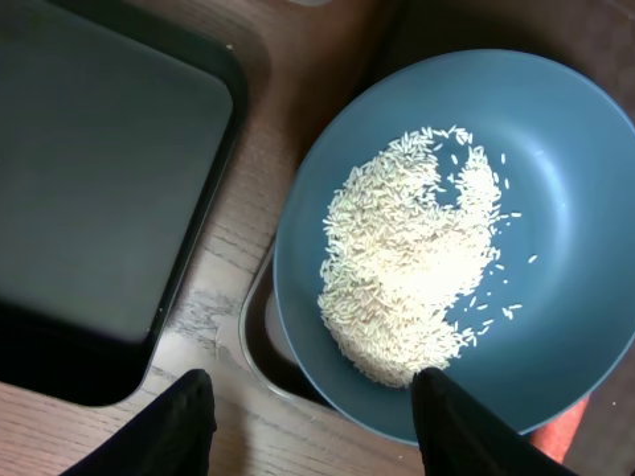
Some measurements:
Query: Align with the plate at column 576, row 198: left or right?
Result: right
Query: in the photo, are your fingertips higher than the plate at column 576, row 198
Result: no
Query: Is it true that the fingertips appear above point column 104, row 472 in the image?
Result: yes
